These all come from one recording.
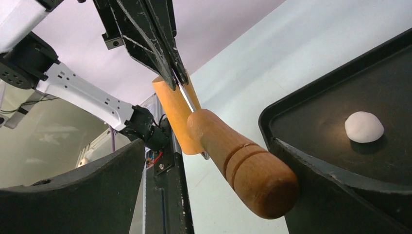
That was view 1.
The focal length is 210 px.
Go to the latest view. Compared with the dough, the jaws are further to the left in the image.
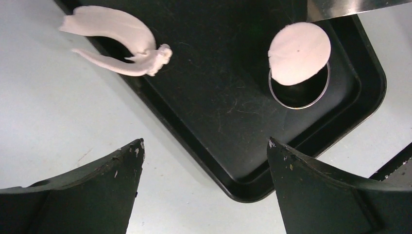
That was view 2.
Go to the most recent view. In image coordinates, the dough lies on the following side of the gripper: right.
